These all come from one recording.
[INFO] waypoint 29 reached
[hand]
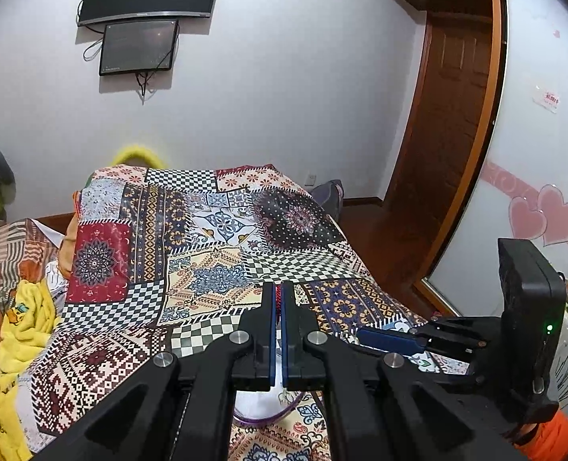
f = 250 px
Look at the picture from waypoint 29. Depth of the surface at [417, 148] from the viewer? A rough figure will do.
The surface at [417, 148] has a depth from the camera of 1.77 meters.
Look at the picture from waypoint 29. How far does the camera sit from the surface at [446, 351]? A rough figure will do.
The z-distance from the camera to the surface at [446, 351] is 0.15 meters.
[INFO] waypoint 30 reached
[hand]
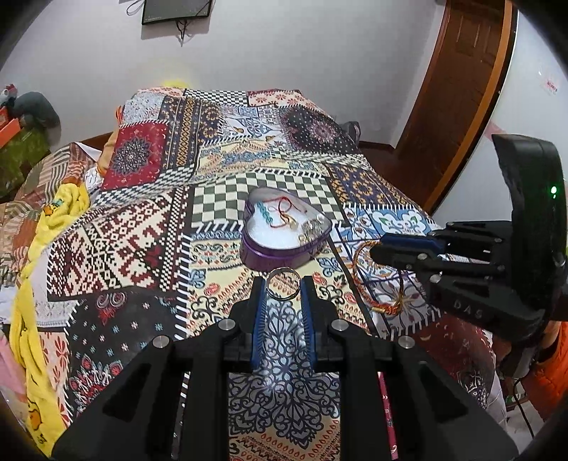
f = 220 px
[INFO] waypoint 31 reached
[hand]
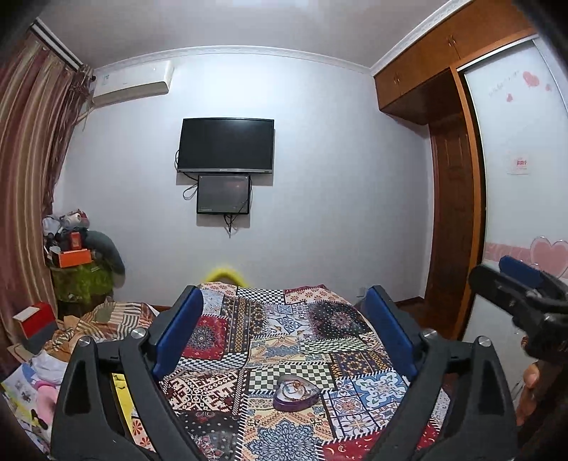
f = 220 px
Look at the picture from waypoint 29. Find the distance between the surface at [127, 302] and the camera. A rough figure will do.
The surface at [127, 302] has a depth from the camera of 0.39 meters.
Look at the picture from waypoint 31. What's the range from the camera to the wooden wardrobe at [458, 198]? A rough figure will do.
The z-distance from the camera to the wooden wardrobe at [458, 198] is 1.57 meters.
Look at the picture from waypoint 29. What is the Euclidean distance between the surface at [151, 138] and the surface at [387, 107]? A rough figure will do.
From the surface at [151, 138] to the surface at [387, 107] it is 1.78 meters.
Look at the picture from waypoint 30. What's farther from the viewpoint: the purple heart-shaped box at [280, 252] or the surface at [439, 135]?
Depth comparison of the purple heart-shaped box at [280, 252] and the surface at [439, 135]: the farther is the surface at [439, 135].
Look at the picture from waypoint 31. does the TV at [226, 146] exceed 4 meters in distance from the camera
no
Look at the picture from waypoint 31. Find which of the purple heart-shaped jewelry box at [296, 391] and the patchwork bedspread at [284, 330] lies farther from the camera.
Of the two, the purple heart-shaped jewelry box at [296, 391] and the patchwork bedspread at [284, 330], the farther is the patchwork bedspread.
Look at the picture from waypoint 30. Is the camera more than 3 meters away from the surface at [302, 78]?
no
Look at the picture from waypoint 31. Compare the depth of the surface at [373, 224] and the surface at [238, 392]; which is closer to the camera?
Between the surface at [373, 224] and the surface at [238, 392], the one more in the foreground is the surface at [238, 392].
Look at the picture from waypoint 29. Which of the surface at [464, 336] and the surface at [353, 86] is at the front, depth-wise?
Depth-wise, of the surface at [464, 336] and the surface at [353, 86], the nearer is the surface at [464, 336].
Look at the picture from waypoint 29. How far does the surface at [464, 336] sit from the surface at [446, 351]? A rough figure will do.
The distance of the surface at [446, 351] from the surface at [464, 336] is about 0.02 meters.
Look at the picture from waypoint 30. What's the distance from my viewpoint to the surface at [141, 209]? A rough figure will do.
The estimated depth of the surface at [141, 209] from the camera is 0.23 meters.
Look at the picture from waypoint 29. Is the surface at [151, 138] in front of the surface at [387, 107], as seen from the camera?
yes
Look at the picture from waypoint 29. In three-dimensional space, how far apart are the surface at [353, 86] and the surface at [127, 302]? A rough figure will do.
The direct distance between the surface at [353, 86] and the surface at [127, 302] works out to 1.82 meters.
